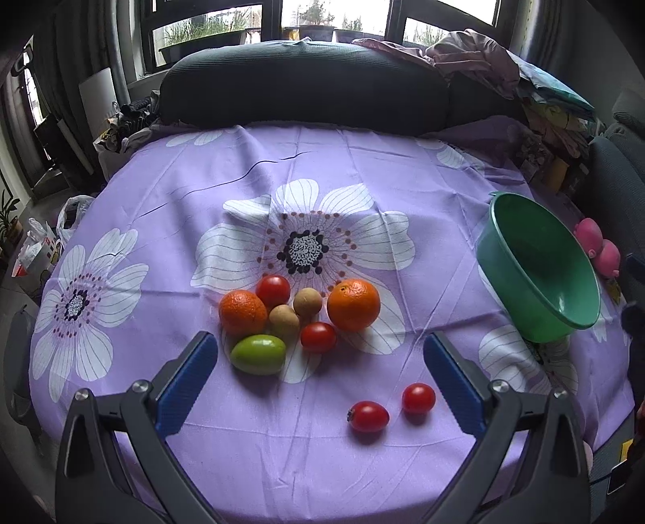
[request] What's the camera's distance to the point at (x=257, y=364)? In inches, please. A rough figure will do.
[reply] Around 7 inches.
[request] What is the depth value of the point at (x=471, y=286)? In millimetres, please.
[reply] Around 214 millimetres.
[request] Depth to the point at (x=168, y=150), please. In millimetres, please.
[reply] Around 403 millimetres.
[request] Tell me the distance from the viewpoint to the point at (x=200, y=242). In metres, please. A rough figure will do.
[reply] Around 0.23 metres.
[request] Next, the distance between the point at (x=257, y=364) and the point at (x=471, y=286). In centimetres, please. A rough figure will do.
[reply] Around 21 centimetres.
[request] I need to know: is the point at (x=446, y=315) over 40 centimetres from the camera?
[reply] No.
